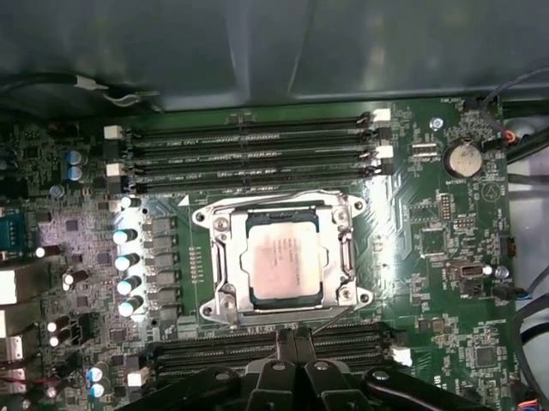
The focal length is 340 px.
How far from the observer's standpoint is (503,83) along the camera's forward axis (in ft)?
0.644

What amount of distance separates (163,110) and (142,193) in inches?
2.00

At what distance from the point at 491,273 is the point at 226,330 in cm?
16.9

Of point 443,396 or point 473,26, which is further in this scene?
point 473,26

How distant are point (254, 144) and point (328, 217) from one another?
0.199 ft

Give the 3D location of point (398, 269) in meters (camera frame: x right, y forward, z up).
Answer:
(0.077, 0.208, -0.036)

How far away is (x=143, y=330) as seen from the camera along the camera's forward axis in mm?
202

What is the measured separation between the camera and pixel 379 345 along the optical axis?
0.203 metres

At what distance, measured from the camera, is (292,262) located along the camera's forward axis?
19.7 centimetres

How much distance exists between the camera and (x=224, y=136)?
201 millimetres

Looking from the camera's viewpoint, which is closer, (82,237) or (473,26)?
(473,26)

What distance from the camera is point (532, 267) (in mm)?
227

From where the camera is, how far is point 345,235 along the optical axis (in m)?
0.201

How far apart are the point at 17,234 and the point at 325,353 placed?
0.192 meters

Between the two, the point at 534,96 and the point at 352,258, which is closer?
the point at 352,258

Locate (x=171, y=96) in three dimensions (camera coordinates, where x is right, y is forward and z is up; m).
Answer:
(-0.056, 0.186, 0.063)

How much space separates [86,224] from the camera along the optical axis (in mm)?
199
